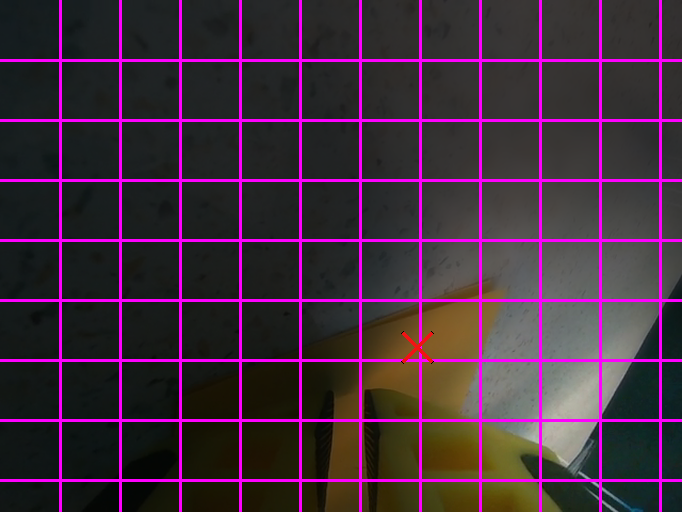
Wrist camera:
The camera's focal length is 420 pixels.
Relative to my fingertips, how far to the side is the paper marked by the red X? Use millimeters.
right by 19
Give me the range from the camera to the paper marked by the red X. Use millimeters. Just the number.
110
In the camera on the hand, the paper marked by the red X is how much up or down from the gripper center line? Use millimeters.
up by 1
